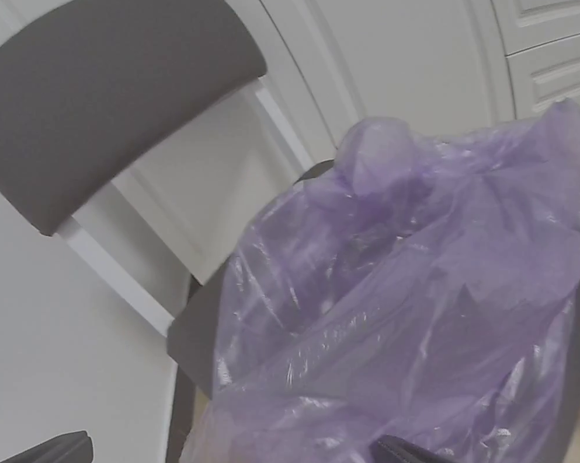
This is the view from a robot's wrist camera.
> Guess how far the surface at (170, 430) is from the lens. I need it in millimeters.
588 millimeters, roughly.
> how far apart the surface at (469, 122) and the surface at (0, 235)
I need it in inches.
Somewhere around 37.6 inches.
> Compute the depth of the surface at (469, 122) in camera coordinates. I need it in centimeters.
Approximately 57.8 centimeters.
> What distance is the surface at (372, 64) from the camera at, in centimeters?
The surface at (372, 64) sits about 50.2 centimeters away.
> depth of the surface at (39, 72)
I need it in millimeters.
About 229 millimeters from the camera.
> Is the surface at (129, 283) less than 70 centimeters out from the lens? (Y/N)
Y
